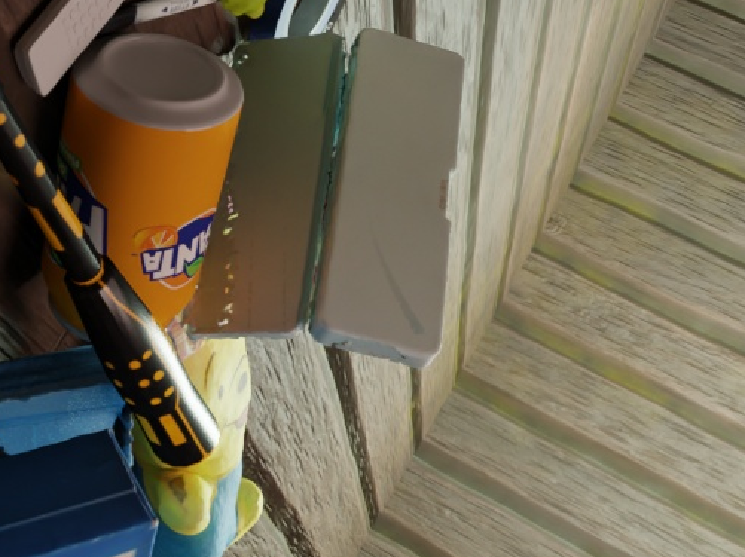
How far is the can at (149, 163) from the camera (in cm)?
65.1
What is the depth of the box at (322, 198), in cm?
72.8
